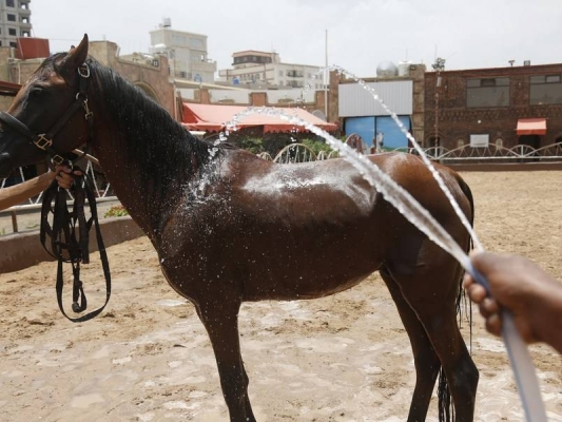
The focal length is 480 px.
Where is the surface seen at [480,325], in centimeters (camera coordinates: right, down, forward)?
(207, 119, 498)

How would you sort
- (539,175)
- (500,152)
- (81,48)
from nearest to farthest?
(81,48), (539,175), (500,152)

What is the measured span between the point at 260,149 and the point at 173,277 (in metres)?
19.2

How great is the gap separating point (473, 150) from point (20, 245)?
33.3 meters

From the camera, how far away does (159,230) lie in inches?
107

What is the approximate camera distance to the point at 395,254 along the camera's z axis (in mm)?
2716

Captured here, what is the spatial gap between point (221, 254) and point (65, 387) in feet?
7.35

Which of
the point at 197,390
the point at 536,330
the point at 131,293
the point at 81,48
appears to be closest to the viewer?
the point at 536,330

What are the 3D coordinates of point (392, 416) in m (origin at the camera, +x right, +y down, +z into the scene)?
(0.78, 1.43, 3.35)

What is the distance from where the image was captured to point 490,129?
35092 mm

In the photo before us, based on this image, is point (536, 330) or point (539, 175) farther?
point (539, 175)

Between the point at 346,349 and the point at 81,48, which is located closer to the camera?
the point at 81,48

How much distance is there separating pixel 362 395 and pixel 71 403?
7.21 ft

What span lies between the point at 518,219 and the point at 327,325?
7027 mm

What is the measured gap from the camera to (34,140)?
250 cm

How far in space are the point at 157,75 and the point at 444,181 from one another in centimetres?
2333

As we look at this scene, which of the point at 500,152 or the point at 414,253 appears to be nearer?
the point at 414,253

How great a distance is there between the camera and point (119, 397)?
148 inches

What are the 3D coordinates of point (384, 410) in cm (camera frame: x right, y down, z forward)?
(73, 142, 342)

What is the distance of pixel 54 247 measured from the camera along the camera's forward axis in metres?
2.87

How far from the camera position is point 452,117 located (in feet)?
117

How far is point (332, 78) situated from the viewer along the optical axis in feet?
122

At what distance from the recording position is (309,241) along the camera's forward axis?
2698 mm
